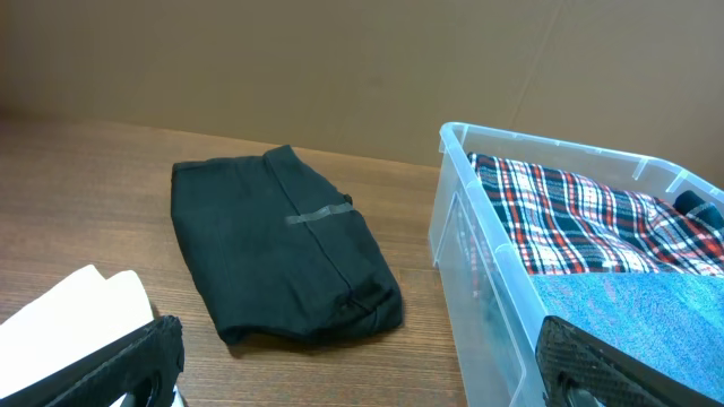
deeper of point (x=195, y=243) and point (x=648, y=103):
Point (x=648, y=103).
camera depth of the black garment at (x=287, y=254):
31.6 centimeters.
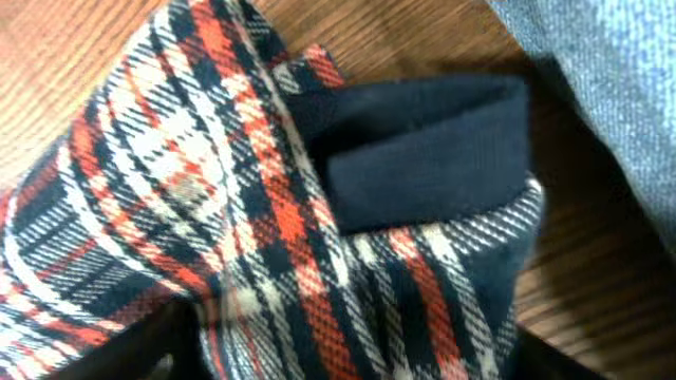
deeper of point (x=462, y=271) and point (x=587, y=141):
Point (x=587, y=141).
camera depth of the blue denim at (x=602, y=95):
5.3 centimeters.
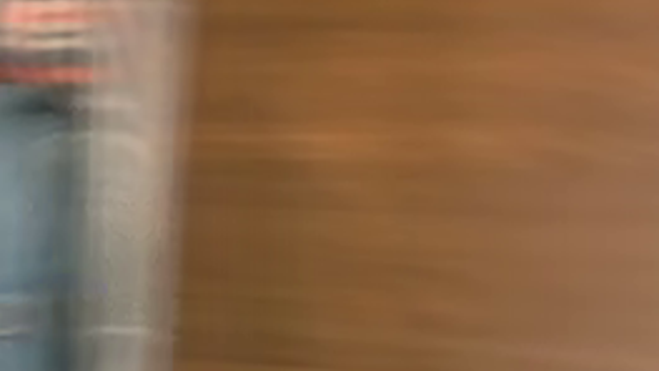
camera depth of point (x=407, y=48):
32.8 centimeters.
